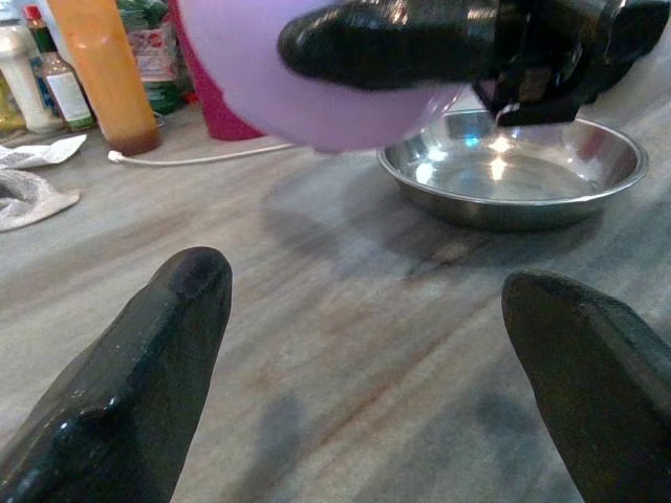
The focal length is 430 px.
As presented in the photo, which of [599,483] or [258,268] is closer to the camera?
[599,483]

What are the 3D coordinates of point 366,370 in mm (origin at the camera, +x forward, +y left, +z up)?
(170, -11, -48)

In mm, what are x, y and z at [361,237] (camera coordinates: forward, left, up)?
(248, -13, 8)

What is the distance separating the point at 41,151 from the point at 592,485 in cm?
52.1

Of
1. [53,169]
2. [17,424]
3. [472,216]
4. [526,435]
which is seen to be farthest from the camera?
[53,169]

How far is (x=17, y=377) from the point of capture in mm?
184

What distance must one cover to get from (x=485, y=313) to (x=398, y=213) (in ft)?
0.317

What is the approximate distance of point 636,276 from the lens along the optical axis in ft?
0.657

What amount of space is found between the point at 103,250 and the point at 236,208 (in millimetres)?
88

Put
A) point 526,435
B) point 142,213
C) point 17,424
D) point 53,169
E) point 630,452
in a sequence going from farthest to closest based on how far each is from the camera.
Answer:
point 53,169 > point 142,213 > point 17,424 > point 526,435 > point 630,452

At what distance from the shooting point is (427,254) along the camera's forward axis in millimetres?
228

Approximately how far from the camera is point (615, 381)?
6.4 centimetres

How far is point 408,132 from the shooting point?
6.44 inches

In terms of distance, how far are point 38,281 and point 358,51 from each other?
22.7cm

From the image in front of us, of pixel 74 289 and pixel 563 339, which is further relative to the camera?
pixel 74 289

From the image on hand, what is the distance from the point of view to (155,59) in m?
0.494

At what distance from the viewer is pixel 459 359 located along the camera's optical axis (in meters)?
0.169

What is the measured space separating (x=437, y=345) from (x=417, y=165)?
150 mm

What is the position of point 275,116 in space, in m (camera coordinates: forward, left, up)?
(0.162, 0.024, 0.051)

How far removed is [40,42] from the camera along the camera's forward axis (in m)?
0.459

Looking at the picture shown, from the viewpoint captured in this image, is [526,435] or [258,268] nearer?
[526,435]

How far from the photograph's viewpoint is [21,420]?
0.165 m

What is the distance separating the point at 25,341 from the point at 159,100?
391 mm
